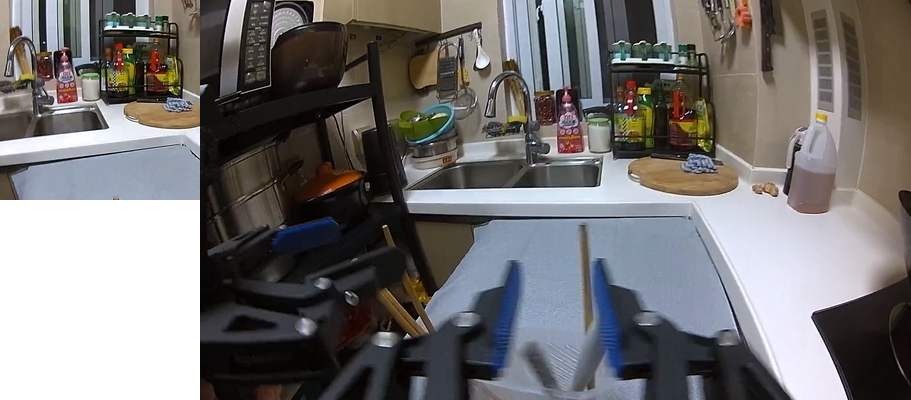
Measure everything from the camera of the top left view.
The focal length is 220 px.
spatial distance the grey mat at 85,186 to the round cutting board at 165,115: 0.44m
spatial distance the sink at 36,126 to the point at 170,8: 0.94m
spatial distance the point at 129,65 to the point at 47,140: 0.57m
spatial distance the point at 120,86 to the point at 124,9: 0.51m
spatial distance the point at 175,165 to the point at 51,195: 0.35m
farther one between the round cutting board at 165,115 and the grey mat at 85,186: The round cutting board
